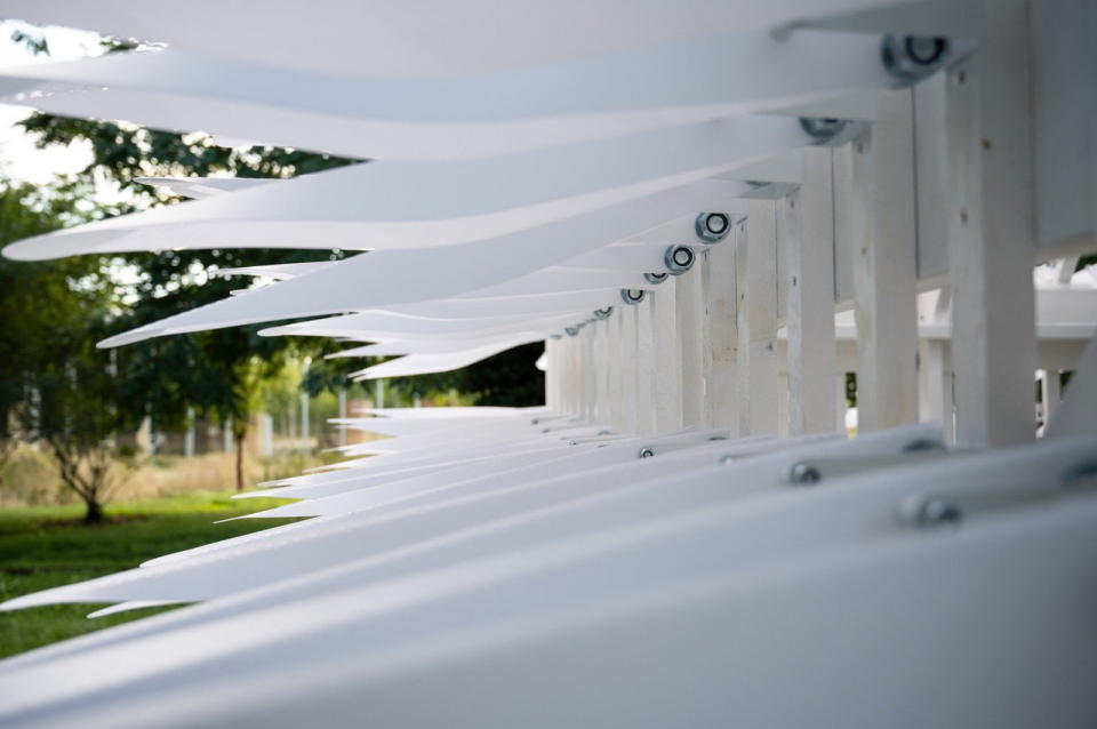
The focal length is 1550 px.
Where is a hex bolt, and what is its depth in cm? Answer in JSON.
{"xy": [913, 56], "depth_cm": 64.9}
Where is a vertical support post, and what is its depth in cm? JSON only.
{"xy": [888, 267], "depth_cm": 75.9}
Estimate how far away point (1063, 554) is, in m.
0.53
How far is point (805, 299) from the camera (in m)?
0.88
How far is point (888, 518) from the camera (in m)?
0.55
